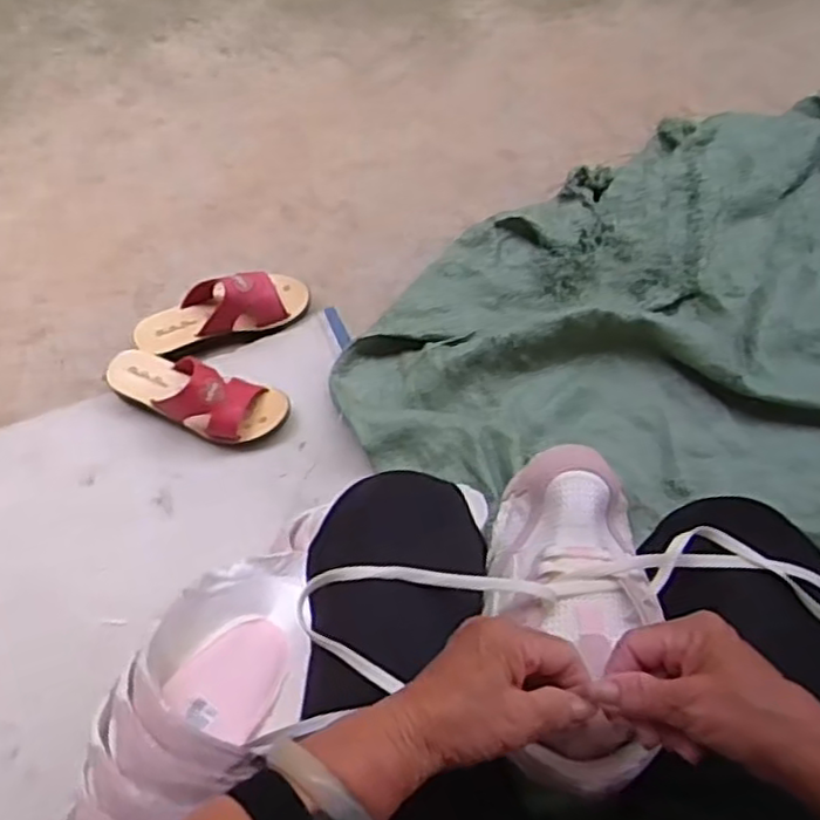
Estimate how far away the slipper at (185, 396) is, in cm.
100.7
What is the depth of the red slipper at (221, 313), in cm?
107.9
